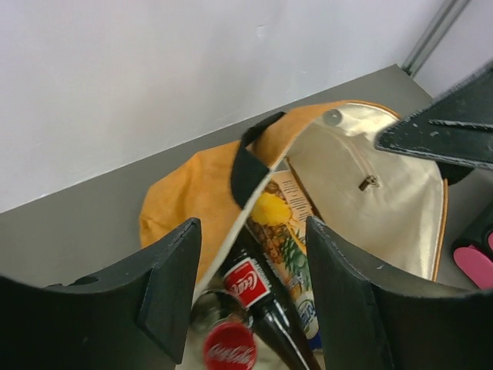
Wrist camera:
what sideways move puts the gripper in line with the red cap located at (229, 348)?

1.0 centimeters to the left

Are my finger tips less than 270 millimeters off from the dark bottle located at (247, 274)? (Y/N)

Y

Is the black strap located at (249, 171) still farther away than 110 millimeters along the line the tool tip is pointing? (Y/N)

N

